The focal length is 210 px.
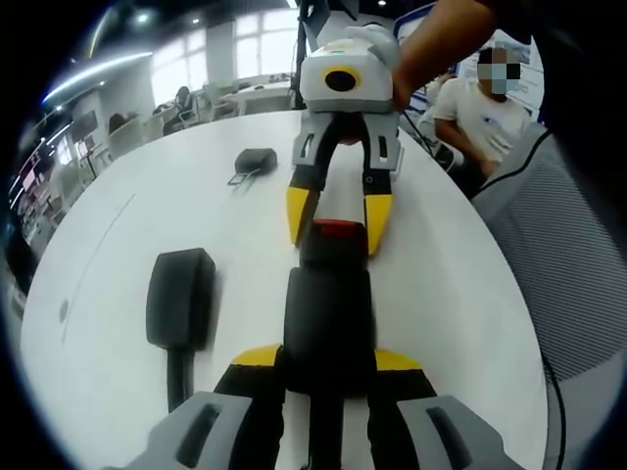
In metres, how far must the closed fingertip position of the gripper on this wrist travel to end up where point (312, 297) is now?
0.034

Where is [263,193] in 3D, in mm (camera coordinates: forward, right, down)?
(237, -72, -70)

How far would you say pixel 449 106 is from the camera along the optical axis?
0.683m

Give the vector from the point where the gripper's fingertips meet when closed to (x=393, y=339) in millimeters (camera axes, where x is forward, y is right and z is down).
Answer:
(16, 46, 4)

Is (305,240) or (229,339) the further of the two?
(305,240)

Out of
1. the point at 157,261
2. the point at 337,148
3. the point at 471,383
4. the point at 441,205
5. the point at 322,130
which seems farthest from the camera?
the point at 337,148

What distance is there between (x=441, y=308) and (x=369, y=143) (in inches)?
6.14

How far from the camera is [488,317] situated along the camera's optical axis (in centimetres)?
13.7

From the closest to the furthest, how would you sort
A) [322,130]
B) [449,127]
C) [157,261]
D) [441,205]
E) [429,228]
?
[157,261] < [322,130] < [429,228] < [441,205] < [449,127]

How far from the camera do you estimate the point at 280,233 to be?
194 millimetres

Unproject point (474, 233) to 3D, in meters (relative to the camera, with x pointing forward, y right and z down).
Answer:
(0.207, 0.188, -0.022)

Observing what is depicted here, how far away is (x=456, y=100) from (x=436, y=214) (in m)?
0.933

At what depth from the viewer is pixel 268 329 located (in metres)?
0.134

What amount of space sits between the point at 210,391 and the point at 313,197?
175mm

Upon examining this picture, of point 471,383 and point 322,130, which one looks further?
point 322,130

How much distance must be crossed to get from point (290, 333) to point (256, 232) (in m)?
0.119

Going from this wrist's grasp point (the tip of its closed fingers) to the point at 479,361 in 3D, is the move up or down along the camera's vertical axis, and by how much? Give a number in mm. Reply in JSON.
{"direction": "down", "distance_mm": 30}

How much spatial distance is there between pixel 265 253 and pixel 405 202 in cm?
17.3

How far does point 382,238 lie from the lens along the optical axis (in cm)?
19.4

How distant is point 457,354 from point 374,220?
0.417 feet

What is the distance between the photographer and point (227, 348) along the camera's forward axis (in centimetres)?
12.3

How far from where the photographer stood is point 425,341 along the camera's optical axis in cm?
12.9

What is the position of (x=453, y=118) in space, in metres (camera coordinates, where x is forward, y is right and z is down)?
(0.716, 0.643, -0.654)

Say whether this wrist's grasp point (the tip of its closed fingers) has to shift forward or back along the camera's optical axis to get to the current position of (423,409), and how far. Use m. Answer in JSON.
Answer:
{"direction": "back", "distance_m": 0.067}

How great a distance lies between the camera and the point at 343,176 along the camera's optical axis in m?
0.265

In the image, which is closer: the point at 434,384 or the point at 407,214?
the point at 434,384

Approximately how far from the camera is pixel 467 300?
150mm
